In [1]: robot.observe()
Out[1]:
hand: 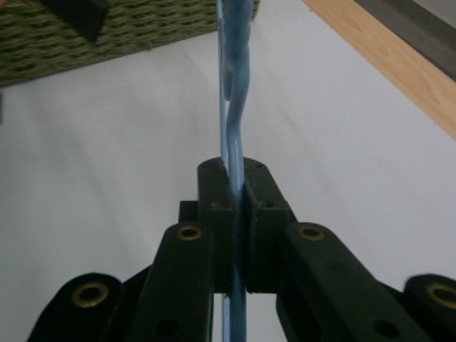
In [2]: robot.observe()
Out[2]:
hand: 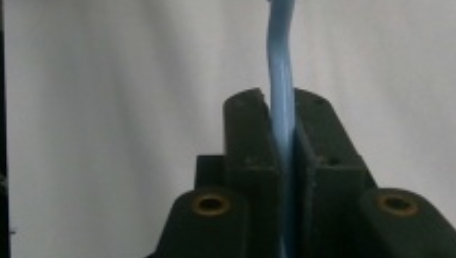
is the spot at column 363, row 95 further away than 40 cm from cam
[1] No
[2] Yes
1
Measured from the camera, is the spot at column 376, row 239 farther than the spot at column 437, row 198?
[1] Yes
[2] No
2
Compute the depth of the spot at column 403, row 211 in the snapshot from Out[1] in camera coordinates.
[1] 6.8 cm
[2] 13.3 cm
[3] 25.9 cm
3
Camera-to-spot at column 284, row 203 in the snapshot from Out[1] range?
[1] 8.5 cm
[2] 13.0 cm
1
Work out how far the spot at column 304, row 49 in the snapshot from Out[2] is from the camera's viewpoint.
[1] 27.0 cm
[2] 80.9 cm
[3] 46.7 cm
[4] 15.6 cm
1
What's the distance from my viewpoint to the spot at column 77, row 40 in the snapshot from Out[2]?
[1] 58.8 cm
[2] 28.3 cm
2
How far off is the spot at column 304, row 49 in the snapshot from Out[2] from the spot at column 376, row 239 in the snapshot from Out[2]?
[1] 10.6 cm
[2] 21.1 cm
2
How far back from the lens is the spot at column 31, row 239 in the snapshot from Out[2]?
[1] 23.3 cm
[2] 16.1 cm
1
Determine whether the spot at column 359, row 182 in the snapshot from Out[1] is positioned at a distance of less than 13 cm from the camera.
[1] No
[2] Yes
1
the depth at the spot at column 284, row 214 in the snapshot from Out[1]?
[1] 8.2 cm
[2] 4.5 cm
1
